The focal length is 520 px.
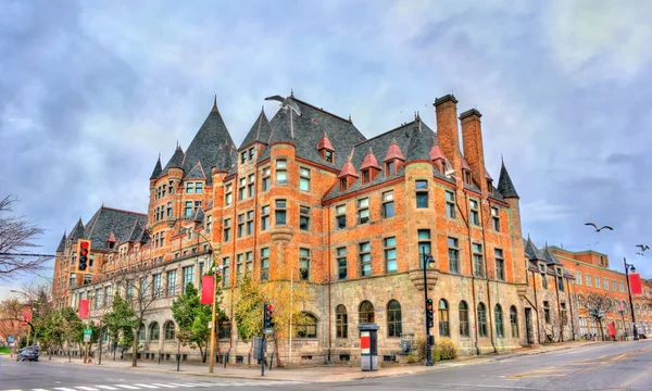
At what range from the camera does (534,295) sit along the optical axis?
61438 mm

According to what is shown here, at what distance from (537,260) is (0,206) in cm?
6092

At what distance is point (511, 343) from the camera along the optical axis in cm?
4275

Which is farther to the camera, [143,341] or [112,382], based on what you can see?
[143,341]

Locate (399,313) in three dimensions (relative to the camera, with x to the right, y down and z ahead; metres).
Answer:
(5.37, 8.63, 38.41)

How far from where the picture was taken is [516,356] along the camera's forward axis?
36156mm

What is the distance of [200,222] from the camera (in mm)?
60312

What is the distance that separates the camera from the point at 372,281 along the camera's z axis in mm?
40719

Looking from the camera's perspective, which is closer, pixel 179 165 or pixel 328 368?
pixel 328 368

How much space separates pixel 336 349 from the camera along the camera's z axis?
41969 millimetres

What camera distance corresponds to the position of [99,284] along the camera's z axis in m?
77.8

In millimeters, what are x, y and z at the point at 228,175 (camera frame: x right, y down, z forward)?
(-9293, -1921, 50156)

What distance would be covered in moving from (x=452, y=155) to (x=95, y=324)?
56258 millimetres

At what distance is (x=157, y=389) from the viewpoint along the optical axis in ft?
68.6

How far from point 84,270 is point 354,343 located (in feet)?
80.2

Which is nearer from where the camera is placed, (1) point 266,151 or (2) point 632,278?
(1) point 266,151

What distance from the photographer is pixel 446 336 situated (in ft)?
122

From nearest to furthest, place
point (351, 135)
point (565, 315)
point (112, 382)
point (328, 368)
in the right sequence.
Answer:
point (112, 382) → point (328, 368) → point (351, 135) → point (565, 315)

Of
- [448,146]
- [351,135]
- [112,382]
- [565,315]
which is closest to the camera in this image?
[112,382]

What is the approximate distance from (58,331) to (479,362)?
6200 cm

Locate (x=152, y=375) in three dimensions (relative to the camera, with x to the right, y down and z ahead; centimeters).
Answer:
(-1091, 1132, 3303)

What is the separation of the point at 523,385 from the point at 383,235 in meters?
22.4

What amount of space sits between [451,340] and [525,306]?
21545 millimetres
